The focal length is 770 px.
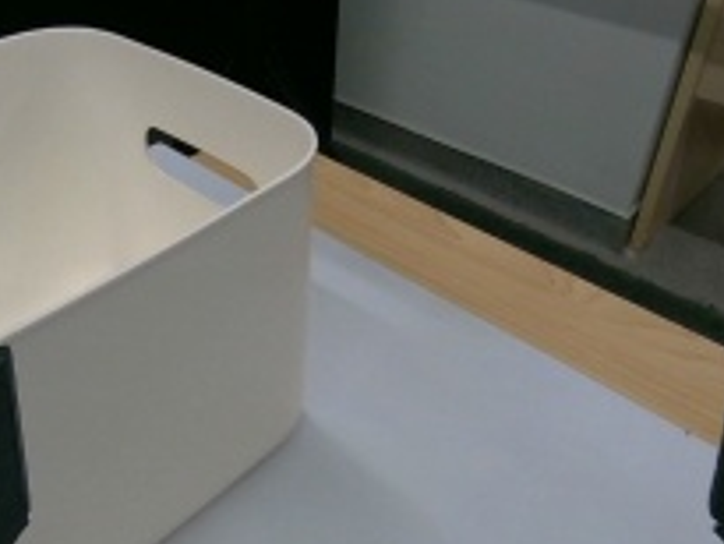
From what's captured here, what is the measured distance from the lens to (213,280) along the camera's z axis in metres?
0.246

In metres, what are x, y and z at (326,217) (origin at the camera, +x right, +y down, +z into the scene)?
(-0.025, -0.037, 0.533)

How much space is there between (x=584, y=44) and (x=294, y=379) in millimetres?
1240

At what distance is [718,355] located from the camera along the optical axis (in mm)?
439

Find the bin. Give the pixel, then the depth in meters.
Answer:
(139, 330), 0.227 meters

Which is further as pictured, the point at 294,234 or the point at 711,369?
the point at 711,369

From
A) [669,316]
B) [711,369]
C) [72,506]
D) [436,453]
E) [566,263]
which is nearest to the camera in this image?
[72,506]

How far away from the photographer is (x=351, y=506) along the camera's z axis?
32.5 cm

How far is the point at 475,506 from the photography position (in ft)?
1.076

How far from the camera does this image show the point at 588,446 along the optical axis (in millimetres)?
357

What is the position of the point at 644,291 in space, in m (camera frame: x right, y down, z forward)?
(0.520, 0.039, 1.466)

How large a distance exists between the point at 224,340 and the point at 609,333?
26.4cm

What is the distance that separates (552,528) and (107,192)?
10.61 inches

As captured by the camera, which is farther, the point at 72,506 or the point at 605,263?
the point at 605,263

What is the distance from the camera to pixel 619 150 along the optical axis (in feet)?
4.785

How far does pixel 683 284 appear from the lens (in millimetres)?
1487

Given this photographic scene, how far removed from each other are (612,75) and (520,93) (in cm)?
17.9

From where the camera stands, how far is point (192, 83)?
12.56 inches
